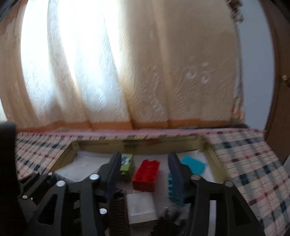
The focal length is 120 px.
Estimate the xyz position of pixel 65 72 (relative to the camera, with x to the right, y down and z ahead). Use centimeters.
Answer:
(-22.7, -13.4, 26.7)

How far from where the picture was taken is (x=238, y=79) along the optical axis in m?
0.29

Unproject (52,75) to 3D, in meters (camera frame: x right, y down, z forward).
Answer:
(-0.302, -0.144, 0.277)

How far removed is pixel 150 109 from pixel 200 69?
169mm

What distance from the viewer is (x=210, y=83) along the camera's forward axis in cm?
25.9

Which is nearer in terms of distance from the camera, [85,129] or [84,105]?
[84,105]

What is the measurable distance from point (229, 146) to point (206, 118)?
0.11 m

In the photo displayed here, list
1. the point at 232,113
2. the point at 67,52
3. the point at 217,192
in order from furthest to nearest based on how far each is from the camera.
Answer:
the point at 232,113, the point at 67,52, the point at 217,192

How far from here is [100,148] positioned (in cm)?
23.5

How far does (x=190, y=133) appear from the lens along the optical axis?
0.30m

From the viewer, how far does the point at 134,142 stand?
226 mm

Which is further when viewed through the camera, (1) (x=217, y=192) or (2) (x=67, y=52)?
(2) (x=67, y=52)

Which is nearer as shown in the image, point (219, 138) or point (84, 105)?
point (219, 138)

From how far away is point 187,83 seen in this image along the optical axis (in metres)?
0.27

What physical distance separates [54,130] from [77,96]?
22.0 centimetres

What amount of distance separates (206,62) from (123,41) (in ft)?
0.69

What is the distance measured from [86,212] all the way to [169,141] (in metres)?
0.19

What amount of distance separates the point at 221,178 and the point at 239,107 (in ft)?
1.02

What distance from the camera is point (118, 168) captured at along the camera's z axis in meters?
0.09

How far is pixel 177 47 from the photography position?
225mm

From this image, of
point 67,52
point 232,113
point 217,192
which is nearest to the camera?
point 217,192

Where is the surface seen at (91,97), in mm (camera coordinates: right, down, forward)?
(-150, -59, 304)

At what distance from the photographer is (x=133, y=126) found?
349 millimetres
